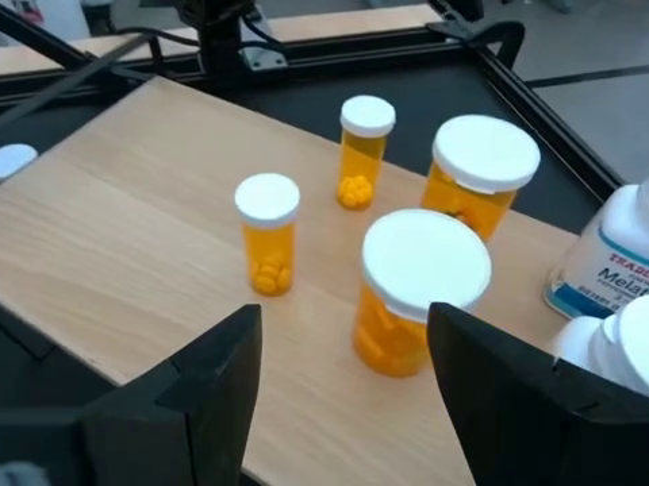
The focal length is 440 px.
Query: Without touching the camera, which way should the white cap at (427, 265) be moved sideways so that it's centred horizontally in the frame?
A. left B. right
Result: A.
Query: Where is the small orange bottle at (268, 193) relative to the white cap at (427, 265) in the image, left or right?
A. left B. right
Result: A.
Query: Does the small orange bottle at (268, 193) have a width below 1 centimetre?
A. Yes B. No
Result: B.
